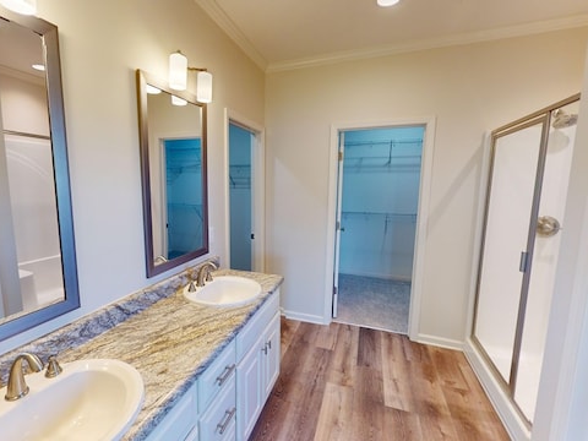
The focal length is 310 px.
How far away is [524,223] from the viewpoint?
2402 mm

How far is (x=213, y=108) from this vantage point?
2.15 m

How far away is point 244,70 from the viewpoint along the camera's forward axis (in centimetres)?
261

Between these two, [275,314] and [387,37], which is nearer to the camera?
[275,314]

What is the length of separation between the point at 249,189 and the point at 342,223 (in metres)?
1.89

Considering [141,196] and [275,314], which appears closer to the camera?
[141,196]

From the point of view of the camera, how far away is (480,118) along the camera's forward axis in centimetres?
272

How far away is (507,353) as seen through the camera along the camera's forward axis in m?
2.56

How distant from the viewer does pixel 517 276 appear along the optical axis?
8.13ft

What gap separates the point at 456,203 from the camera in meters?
2.86

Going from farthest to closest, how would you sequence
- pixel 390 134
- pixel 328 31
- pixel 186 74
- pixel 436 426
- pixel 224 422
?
1. pixel 390 134
2. pixel 328 31
3. pixel 436 426
4. pixel 186 74
5. pixel 224 422

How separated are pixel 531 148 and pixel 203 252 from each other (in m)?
2.43

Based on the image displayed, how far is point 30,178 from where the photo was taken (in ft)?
3.26

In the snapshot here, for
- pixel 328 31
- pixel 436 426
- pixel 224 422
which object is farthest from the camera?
pixel 328 31

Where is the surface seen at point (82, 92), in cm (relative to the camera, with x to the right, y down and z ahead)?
(-87, -53, 115)

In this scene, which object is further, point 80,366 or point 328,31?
point 328,31

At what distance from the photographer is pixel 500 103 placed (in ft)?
8.78

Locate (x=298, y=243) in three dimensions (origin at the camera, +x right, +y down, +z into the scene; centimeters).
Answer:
(2, 24, 322)

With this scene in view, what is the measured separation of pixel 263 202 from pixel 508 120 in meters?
2.16

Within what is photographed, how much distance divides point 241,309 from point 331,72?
2.38 metres

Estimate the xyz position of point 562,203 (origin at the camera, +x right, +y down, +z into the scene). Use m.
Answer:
(1.92, -0.12, 2.50)

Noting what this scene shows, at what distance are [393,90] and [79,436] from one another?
310cm

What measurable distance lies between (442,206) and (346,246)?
2465 mm
